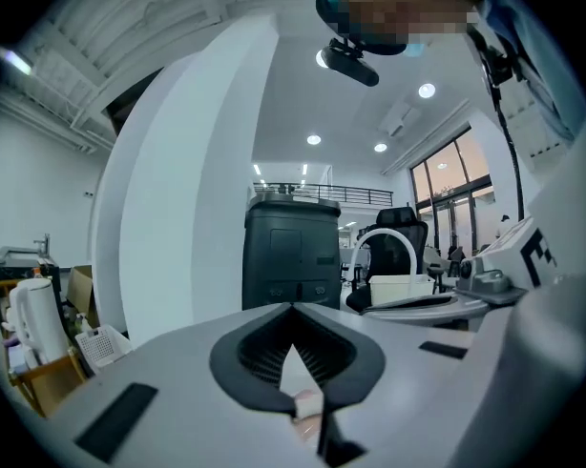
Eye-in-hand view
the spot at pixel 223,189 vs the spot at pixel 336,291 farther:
the spot at pixel 336,291
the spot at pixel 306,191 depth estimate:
618.5 cm
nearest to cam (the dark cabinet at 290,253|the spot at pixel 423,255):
the dark cabinet at 290,253
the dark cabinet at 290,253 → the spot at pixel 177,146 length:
58.6 cm
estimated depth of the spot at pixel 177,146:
19.6 cm
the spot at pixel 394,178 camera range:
578.2 cm
